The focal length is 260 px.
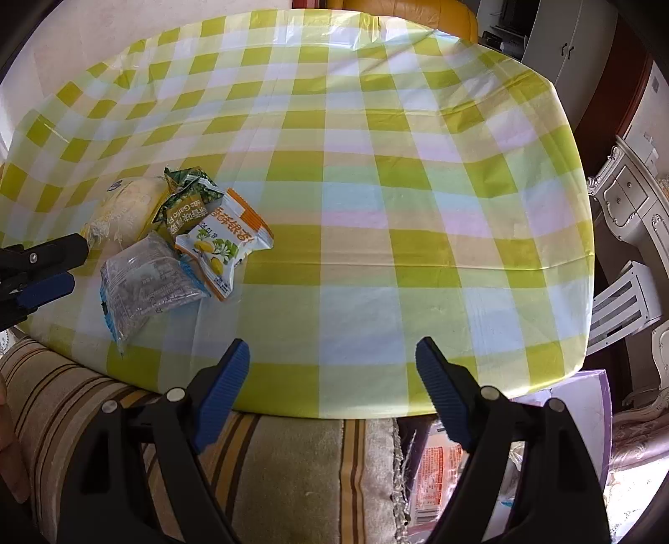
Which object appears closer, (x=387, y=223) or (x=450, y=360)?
(x=450, y=360)

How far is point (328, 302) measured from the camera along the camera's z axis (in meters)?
0.178

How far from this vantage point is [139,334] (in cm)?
15.1

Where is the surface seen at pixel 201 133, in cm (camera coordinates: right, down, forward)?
(-18.4, -19.7, 28.5)

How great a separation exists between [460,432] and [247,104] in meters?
0.448

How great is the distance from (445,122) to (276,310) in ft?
1.097

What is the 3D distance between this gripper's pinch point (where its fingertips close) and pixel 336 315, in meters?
0.046

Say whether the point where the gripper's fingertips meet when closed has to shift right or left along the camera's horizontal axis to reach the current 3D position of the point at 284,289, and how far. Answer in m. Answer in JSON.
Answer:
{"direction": "left", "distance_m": 0.036}

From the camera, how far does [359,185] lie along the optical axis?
0.240 metres

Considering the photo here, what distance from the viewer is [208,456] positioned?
0.100 meters

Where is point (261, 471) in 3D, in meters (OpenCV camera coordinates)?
(-0.037, 0.101, 0.101)

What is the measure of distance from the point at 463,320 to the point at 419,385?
0.204 feet

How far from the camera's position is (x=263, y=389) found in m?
0.146

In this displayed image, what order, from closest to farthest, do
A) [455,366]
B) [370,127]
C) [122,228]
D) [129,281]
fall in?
[455,366]
[129,281]
[122,228]
[370,127]

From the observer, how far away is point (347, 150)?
269 millimetres

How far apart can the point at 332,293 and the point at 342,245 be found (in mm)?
43

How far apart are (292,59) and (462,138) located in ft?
1.146

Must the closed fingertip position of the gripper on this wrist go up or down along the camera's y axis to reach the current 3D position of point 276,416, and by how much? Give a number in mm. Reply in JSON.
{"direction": "down", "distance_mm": 53}

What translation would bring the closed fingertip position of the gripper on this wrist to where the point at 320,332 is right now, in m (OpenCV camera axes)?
(-0.010, 0.001, 0.038)

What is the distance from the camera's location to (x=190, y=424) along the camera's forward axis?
61 mm

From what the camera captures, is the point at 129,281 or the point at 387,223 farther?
the point at 387,223

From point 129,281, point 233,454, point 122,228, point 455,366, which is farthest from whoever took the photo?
point 122,228

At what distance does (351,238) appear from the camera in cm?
20.7

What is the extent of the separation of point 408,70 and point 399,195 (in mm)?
301

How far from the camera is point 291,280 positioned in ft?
0.605

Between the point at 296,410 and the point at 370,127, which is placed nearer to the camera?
the point at 296,410

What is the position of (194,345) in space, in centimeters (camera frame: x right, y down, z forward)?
(-9.6, 4.8, 15.4)
